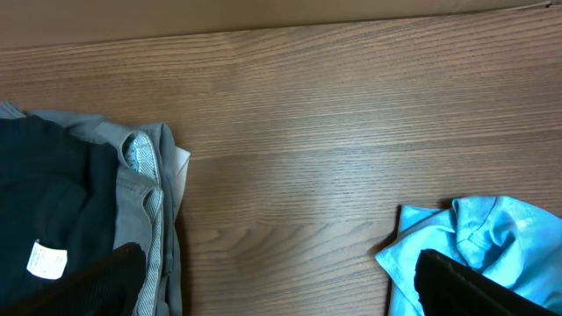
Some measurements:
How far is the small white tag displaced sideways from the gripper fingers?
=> 20.7 cm to the left
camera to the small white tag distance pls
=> 25.1 cm
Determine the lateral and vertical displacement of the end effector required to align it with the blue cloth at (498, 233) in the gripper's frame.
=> 24.1 cm to the right and 14.1 cm down
